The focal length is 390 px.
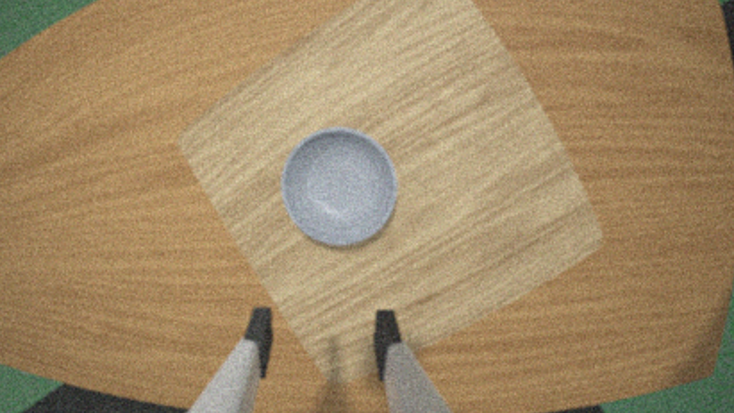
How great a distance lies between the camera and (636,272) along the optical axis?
1.068 ft

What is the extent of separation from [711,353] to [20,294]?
0.958 meters

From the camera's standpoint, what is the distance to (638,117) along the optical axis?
307 mm

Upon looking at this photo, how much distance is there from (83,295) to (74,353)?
0.109 meters

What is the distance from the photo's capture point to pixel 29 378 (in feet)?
4.839

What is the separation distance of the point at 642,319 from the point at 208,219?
0.461 metres

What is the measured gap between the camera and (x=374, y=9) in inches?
12.68

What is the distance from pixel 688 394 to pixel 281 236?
174.5 centimetres

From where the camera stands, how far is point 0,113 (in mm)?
384

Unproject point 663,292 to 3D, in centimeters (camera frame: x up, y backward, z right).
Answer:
(-8.2, -32.4, 31.4)

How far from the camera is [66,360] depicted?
423 millimetres

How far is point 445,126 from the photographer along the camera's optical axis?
330mm

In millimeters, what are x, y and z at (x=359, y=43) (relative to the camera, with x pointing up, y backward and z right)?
(144, -328, -4)

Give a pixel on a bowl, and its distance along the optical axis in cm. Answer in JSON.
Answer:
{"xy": [338, 185], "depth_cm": 34.2}

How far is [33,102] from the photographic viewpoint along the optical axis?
0.374 meters
